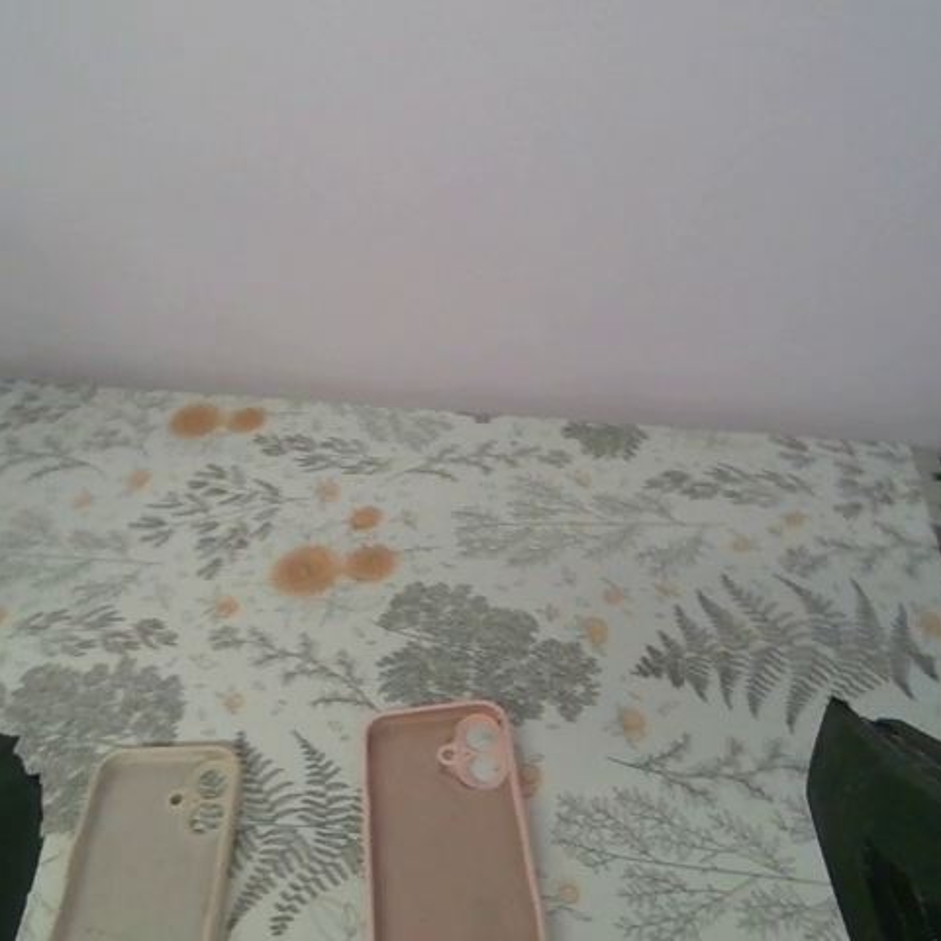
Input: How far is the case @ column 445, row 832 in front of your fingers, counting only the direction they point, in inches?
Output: 9
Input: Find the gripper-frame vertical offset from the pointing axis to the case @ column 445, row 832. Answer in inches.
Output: down: 10
